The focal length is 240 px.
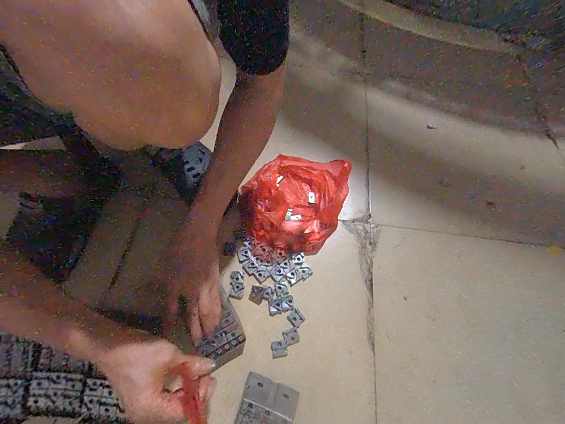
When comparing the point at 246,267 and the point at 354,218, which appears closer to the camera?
the point at 246,267

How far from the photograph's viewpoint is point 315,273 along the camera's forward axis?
0.477m

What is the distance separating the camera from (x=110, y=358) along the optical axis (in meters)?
0.270

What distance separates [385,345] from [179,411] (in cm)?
34.2

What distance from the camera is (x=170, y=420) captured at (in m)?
0.264

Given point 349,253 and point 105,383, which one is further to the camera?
point 349,253

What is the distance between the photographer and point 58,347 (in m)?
0.368

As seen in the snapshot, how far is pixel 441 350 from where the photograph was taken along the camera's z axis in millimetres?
427

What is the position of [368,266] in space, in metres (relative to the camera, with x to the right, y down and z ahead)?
(0.174, 0.110, 0.489)

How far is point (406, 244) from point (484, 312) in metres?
0.172

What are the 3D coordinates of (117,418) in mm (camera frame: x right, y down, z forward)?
(-242, 303, 354)

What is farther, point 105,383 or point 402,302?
point 402,302

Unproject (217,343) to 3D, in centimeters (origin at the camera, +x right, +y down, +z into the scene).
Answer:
(-10.6, 21.5, 39.5)

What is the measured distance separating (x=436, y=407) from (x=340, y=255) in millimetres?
289

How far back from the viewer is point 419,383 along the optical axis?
16.17 inches

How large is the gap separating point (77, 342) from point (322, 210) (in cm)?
46.1

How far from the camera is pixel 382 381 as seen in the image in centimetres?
40.8

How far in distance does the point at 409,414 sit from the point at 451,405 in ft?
0.245

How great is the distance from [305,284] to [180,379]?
0.254m

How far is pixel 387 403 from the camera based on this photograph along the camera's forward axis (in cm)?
39.5

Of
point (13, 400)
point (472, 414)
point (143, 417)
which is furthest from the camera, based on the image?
point (472, 414)

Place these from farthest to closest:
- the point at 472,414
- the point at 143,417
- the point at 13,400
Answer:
the point at 472,414
the point at 13,400
the point at 143,417

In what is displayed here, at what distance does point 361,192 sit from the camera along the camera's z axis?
0.559 metres
